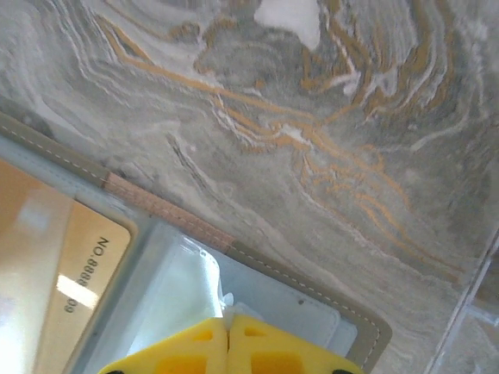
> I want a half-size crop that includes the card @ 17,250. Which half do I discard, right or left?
Right.
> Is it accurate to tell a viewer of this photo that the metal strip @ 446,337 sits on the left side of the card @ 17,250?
No.
